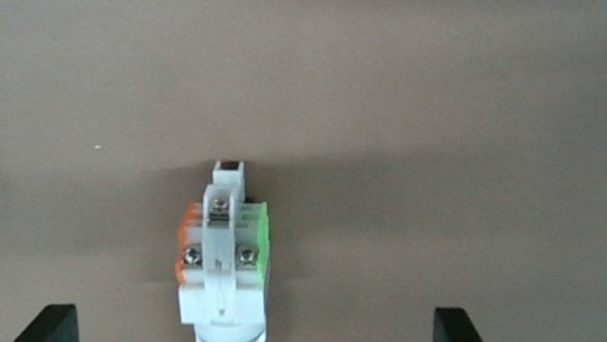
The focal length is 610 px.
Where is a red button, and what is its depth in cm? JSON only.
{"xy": [225, 274], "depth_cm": 20.7}
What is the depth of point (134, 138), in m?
0.23
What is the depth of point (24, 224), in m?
0.24
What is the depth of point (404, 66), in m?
0.23
